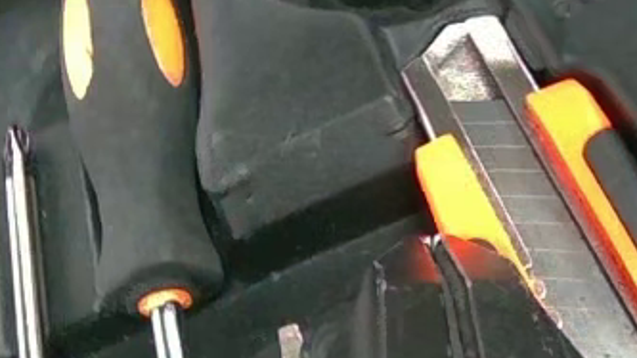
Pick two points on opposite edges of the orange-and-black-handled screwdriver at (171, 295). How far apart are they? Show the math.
True span: about 1.7 cm
Edges: (106, 306), (215, 288)
Span in pixels = sqrt((215 - 106)^2 + (306 - 288)^2) = 110 px
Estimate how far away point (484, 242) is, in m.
0.101
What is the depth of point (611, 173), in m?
0.102
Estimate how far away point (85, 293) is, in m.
0.128
